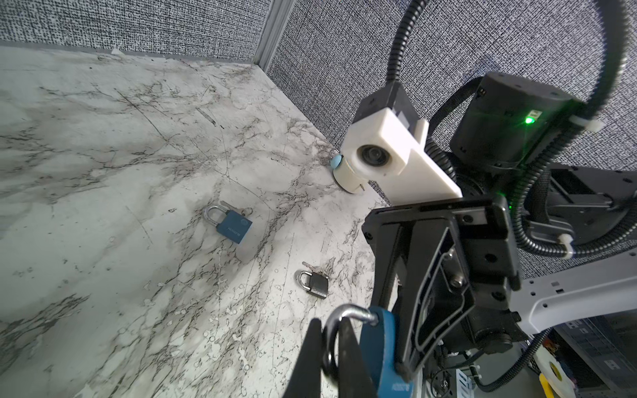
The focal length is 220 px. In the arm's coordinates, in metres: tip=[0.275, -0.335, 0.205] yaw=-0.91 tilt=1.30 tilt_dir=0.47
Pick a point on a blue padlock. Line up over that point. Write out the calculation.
Blue padlock: at (233, 227)
Spot straight below the gripper: (326, 333)
Offset right in the picture: about -0.028 m
Offset up in the picture: about 0.164 m
Picture right, in the arm's axes = (cos(yaw), sin(yaw)) = (cos(-0.91), sin(-0.91)) = (0.614, -0.790)
Picture up, in the arm's axes = (-sin(yaw), cos(yaw)) = (0.790, 0.614)
Move = offset right * picture right + offset up * picture up = -0.028 * (0.614, -0.790) + 0.164 * (0.790, 0.614) = (0.112, 0.123) m
New position = tip + move = (0.275, -0.335) + (0.112, 0.123) = (0.387, -0.212) m
Length of the move = sqrt(0.112^2 + 0.123^2) = 0.166 m
Lined up before the move (within 0.02 m)? 0.166 >= 0.02, so no
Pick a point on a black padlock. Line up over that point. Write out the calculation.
Black padlock: at (315, 288)
Spot straight below the gripper: (326, 333)
Offset right in the picture: about 0.108 m, ignoring height (the point only appears left of the landing spot because of the viewpoint)
Offset up in the picture: about 0.120 m
Picture right, in the arm's axes = (cos(yaw), sin(yaw)) = (cos(-0.91), sin(-0.91)) = (0.614, -0.790)
Picture up, in the arm's axes = (-sin(yaw), cos(yaw)) = (0.790, 0.614)
Move = offset right * picture right + offset up * picture up = 0.108 * (0.614, -0.790) + 0.120 * (0.790, 0.614) = (0.161, -0.012) m
New position = tip + move = (0.275, -0.335) + (0.161, -0.012) = (0.436, -0.347) m
Length of the move = sqrt(0.161^2 + (-0.012)^2) = 0.161 m
Lined up before the move (within 0.02 m)? 0.161 >= 0.02, so no
